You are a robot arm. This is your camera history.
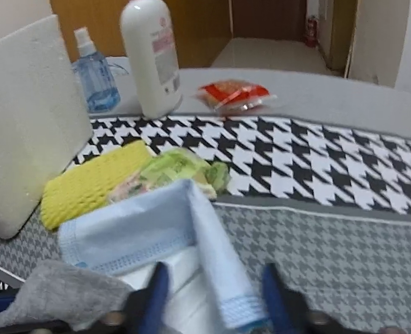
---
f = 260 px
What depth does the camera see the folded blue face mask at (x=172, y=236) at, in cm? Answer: about 15.5 centimeters
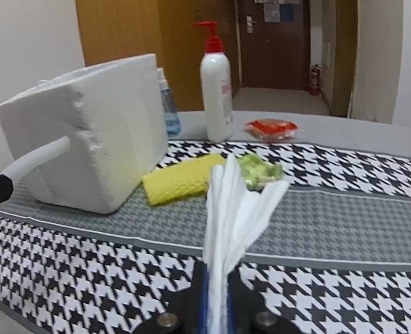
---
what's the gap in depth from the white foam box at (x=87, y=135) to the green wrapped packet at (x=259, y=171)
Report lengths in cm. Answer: about 5.3 centimeters
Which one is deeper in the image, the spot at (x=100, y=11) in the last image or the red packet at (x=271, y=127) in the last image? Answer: the spot at (x=100, y=11) in the last image
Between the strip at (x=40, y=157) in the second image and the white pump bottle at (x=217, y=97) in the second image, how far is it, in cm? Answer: about 28.1 centimeters
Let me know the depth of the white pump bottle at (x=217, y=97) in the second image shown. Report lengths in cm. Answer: about 39.0 centimeters
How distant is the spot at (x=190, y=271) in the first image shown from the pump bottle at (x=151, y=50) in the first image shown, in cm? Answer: about 22.2 centimeters
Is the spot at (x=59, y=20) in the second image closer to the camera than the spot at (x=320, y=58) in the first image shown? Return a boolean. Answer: true
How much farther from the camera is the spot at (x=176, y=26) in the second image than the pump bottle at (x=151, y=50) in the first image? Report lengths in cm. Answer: 124.5 centimeters
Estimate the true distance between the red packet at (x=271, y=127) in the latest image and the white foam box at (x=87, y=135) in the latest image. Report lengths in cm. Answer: about 28.5 centimeters
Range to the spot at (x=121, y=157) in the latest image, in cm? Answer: about 29.7 centimeters
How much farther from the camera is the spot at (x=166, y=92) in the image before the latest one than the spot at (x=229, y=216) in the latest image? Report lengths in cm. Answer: 16.2 centimeters
